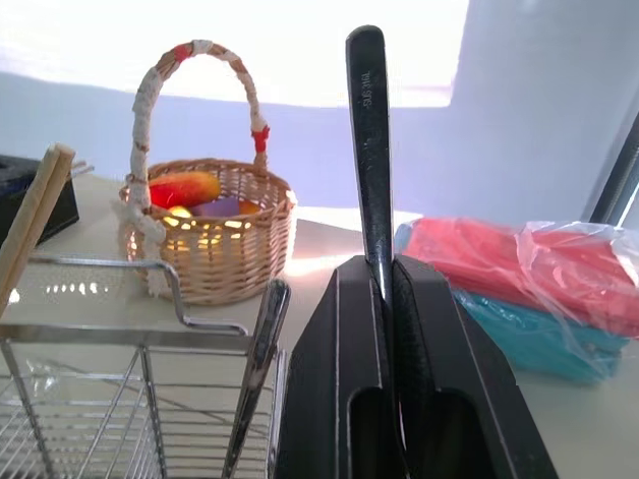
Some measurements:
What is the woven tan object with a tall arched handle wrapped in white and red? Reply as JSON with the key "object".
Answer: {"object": "wicker basket"}
what is distance of the surface at (60, 50) to the camera
Give it in centimetres. A rough figure will do.
Answer: 85
Find the real distance, not the image one, between the surface at (336, 273) and the point at (368, 148). Give it in centimetres. A rough figure will do.
Answer: 3
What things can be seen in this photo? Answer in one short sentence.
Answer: A wicker basket with colourful items in it, a wire rack, metal utensils, wooden sticks, a black gripper, a black box and red and blue items in clear plastic are in view.
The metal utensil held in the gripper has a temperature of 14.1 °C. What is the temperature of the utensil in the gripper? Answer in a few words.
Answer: 14.1 °C
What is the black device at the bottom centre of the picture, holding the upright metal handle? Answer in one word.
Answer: Gripper
